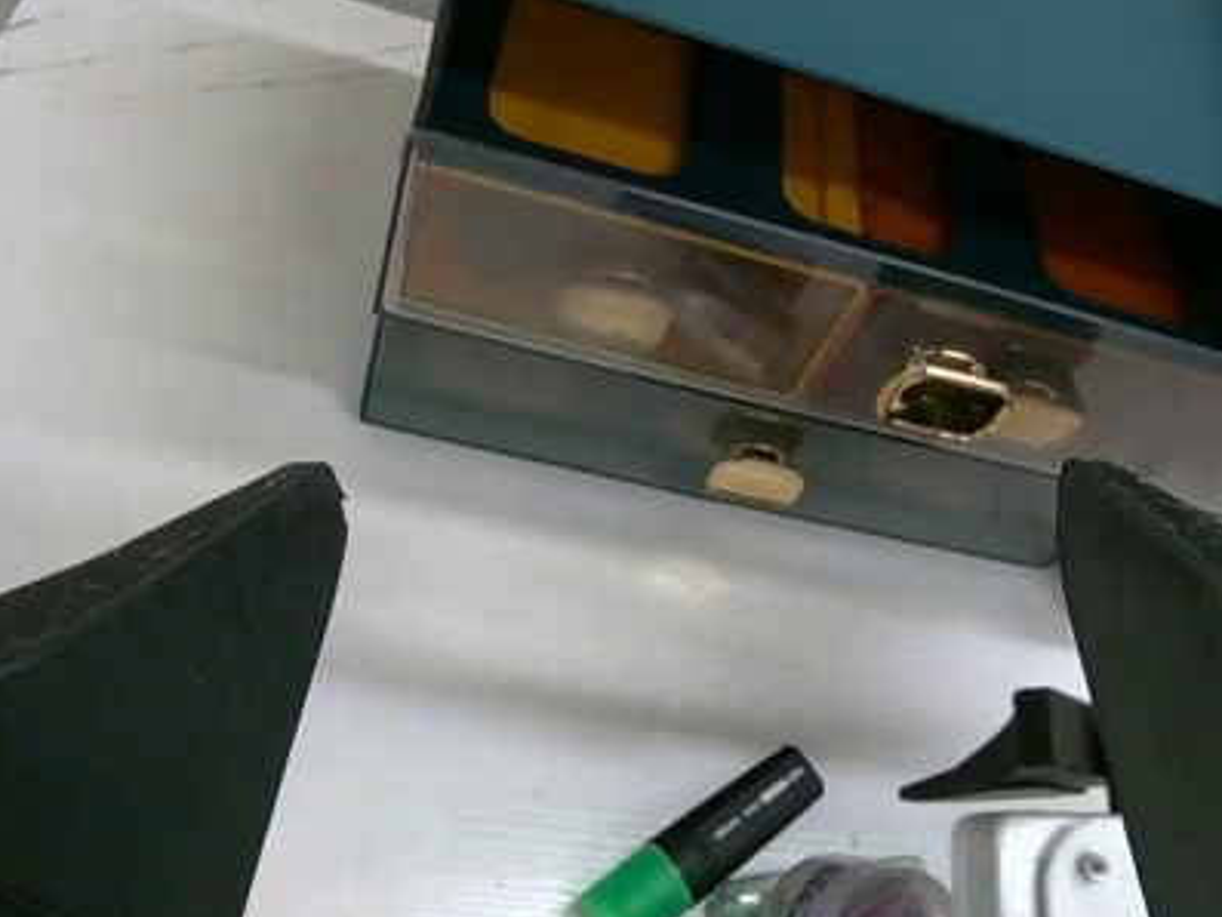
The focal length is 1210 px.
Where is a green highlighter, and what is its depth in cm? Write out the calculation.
Pixel: (706, 847)
Endpoints: (675, 822), (721, 880)
Size in pixels = √((721 − 675)² + (880 − 822)²) = 74 px
Real size ≈ 2.6 cm
Distance = focal length × real size / size in pixels = 1210 × 2.6 / 74 = 42.5 cm
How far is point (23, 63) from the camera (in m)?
0.549
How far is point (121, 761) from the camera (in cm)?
9.9
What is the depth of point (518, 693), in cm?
45.2
